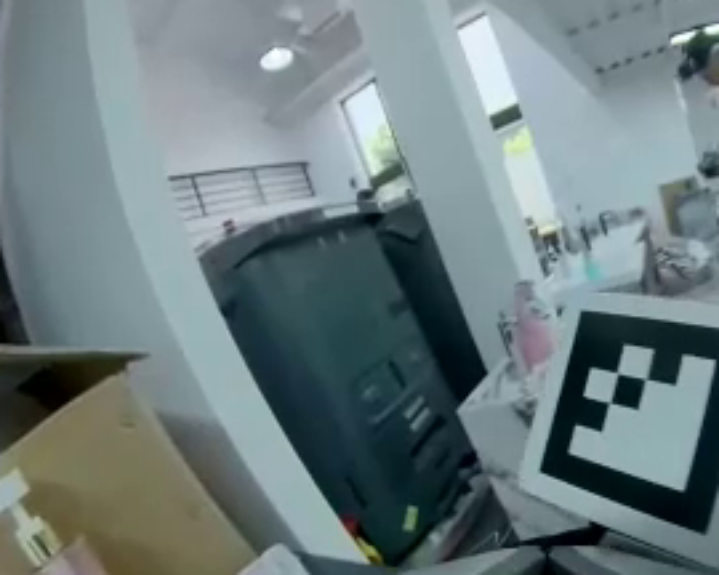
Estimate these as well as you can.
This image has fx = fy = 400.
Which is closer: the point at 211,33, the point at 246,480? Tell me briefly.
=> The closer one is the point at 246,480.
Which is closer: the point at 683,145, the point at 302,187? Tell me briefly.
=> The closer one is the point at 683,145.
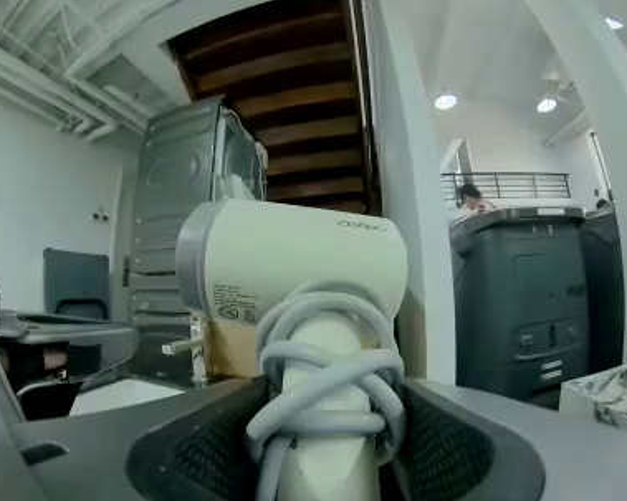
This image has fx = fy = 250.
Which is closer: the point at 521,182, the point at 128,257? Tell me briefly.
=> The closer one is the point at 128,257.
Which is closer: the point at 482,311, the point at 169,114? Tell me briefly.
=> The closer one is the point at 482,311.
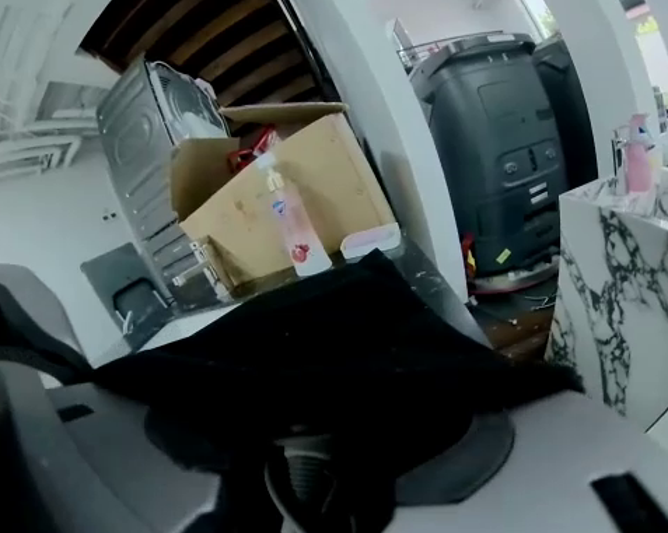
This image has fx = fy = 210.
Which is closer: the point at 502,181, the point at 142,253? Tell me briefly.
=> The closer one is the point at 502,181.
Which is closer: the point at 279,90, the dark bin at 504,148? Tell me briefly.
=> The closer one is the dark bin at 504,148.
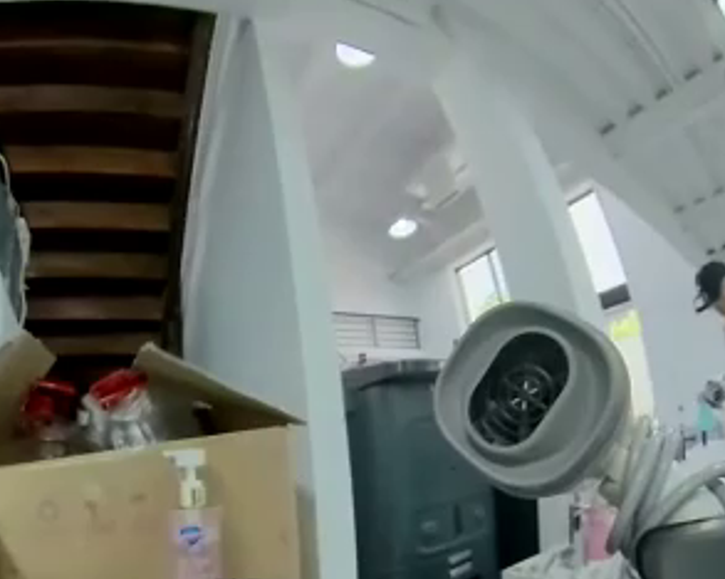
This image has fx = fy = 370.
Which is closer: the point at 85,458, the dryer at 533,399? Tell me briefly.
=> The closer one is the dryer at 533,399.
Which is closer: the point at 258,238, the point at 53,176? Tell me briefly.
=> The closer one is the point at 258,238.
